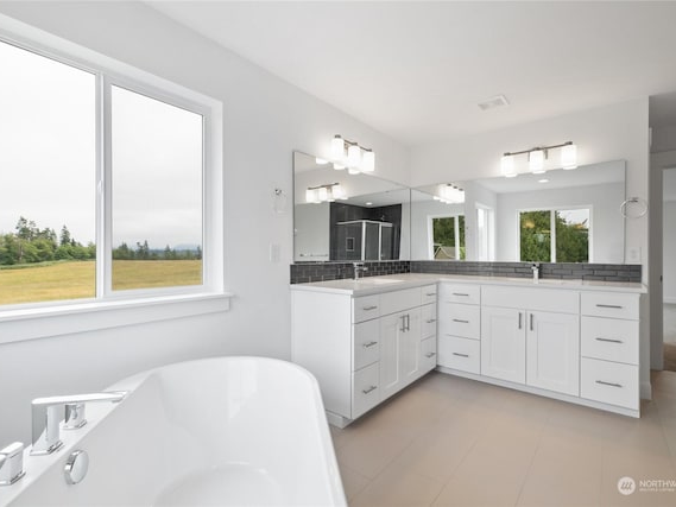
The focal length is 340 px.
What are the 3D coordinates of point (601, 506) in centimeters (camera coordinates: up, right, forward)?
(-115, 119, 159)

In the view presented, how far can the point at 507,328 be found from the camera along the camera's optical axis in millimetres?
2906

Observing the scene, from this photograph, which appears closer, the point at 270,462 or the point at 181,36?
the point at 270,462

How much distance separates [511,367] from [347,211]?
6.28 feet

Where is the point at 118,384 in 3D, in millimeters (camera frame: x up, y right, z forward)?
(-546, -919, 1389)

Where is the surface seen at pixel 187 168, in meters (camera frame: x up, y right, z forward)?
(0.53, -0.93, 2.06)

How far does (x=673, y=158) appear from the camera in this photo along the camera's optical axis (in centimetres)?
346

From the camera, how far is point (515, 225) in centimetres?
344

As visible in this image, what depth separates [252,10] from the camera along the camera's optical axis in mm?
1770

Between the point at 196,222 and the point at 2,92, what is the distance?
101cm

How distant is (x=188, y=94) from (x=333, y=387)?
6.72 feet

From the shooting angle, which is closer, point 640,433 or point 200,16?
point 200,16

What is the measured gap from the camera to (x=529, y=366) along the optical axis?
2.81 metres

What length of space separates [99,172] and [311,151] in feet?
5.00

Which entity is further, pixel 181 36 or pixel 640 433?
pixel 640 433

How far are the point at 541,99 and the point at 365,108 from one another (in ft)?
4.67

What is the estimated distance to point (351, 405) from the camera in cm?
220

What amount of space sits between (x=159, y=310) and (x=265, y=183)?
108 cm

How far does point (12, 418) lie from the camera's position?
1.30m

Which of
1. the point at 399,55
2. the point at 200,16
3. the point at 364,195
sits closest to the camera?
the point at 200,16

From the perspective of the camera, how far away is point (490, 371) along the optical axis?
3.00 metres

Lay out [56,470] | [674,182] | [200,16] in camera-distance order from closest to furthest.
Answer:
1. [56,470]
2. [200,16]
3. [674,182]

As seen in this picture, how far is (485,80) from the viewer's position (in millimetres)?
2541
